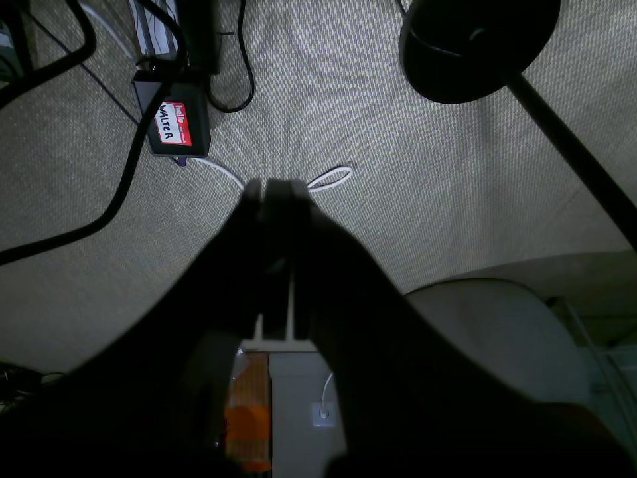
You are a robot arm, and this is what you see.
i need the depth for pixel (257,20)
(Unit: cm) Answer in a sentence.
The camera is 52.0 centimeters from pixel (257,20).
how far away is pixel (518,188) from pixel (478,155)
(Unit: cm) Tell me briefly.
Around 15.4 centimeters, point to point.
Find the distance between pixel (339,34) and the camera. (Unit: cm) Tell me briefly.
Maybe 55.1 centimeters.
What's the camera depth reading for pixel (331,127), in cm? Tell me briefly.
Estimated at 67.0 centimeters.
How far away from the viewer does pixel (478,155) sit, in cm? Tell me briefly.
Maybe 75.5 centimeters.
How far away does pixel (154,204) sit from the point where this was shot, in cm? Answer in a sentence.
It's about 75.3 centimeters away.
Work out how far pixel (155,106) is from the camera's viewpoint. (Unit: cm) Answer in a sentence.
That's 53.3 centimeters.
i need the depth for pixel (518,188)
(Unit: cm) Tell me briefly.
Somewhere near 83.7 centimeters.
